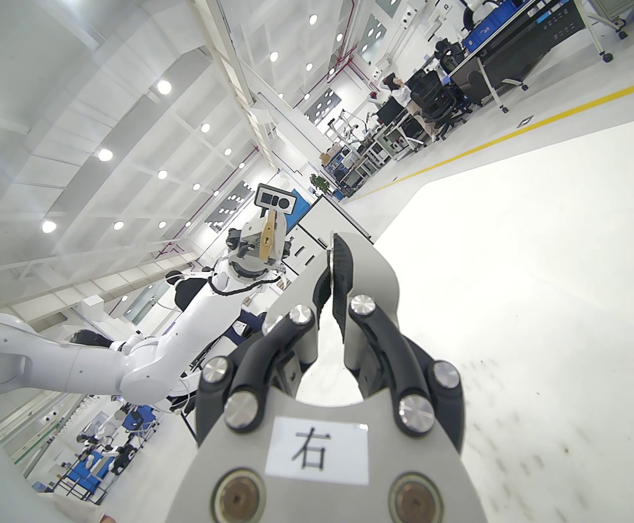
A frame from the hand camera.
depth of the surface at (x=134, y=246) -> Approx. 516.2cm.
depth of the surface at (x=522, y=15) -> Approx. 188.1cm.
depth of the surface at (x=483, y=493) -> Approx. 14.2cm.
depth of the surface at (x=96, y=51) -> Approx. 213.0cm.
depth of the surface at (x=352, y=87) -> Approx. 627.7cm.
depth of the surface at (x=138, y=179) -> Approx. 401.1cm.
